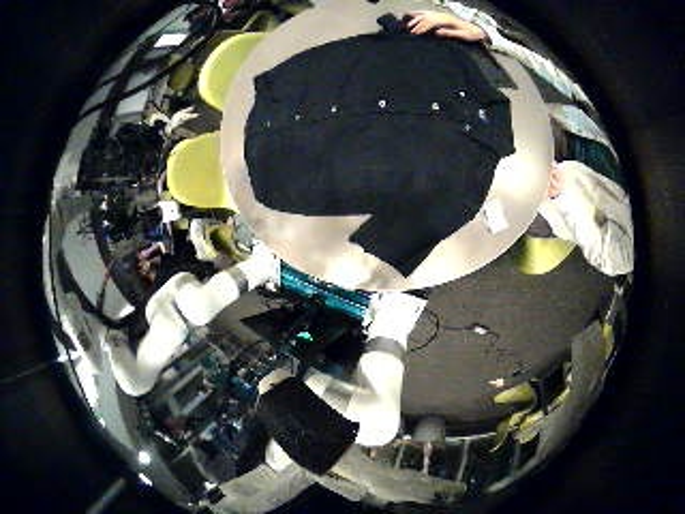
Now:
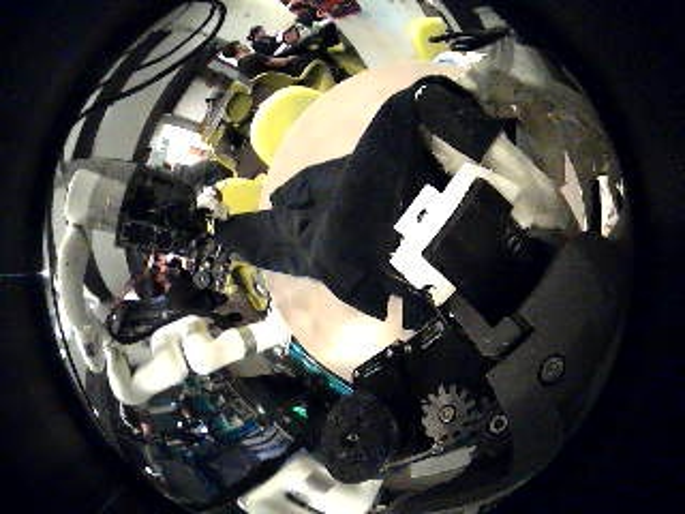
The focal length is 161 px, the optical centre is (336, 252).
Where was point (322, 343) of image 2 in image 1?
[307, 255]
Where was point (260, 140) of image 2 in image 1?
[210, 88]
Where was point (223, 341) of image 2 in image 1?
[214, 285]
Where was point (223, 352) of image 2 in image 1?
[217, 295]
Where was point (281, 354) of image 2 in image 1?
[274, 287]
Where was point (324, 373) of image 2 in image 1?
[317, 292]
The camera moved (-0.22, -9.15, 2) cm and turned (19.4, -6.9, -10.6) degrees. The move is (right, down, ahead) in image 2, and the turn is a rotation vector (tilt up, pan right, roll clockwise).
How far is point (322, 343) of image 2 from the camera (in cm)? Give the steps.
Same point in image 1: (307, 255)
Lens distortion: too large to triangulate
Estimated depth ≈ 36.4 cm
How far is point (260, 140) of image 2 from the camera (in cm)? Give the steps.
Same point in image 1: (210, 88)
Lens distortion: too large to triangulate
Estimated depth ≈ 57.2 cm
